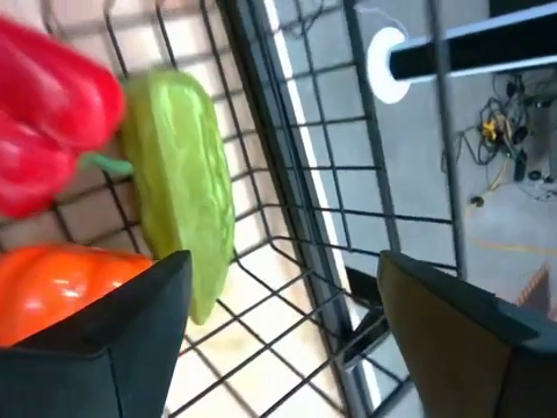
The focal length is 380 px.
> Please determine whether the orange pepper @ 41,289 is closer to the camera than the point at 389,21.
Yes.
> If I drew a straight line from the orange pepper @ 41,289 to the point at 371,27, how long would it be?
64 in.
> Give the depth of the point at 496,232 relative to the camera.
93 in.
> Measure the point at 136,107 to the point at 110,131, straight line.
1 in.
> Estimate the camera's range to the point at 110,131.
5 in.
